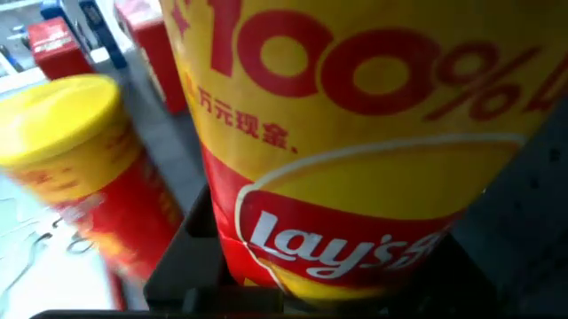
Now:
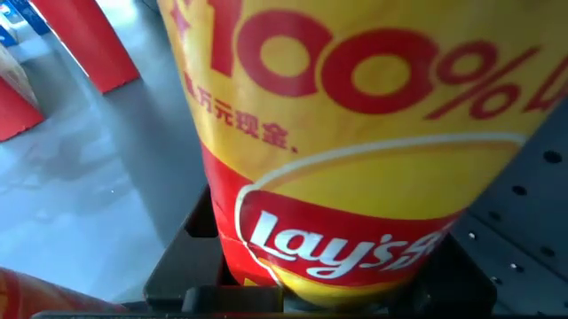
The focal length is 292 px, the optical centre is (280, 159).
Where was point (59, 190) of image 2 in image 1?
hidden
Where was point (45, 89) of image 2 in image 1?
[126, 107]
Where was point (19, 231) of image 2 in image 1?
hidden
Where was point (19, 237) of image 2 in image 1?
hidden
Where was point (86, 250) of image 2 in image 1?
hidden
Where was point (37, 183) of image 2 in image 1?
hidden
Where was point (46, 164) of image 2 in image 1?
hidden
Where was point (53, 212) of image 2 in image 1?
hidden
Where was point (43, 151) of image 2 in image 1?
hidden
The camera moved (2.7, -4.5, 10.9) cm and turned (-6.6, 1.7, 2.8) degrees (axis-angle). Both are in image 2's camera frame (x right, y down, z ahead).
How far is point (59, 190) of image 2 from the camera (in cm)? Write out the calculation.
In image 1: hidden, so can't triangulate
Depth by eye ≈ 30.5 cm
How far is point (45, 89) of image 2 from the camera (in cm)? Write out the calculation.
In image 1: (126, 107)
Lens distortion: small
Corrected for the turn = (126, 107) rotated by (6.6, -1.7, -2.8) degrees = (107, 78)
Disparity in x = 107 - 45 = 62 px
Pixels from centre = 107 - 280 = -173 px
Depth = (focal length * move right - pixels from centre * move ahead) / disparity = (292 * 2.7 - (-173) * 10.9) / 62 = (788.4 - (-1885.7)) / 62 = 2674.1 / 62 = 43.1 cm
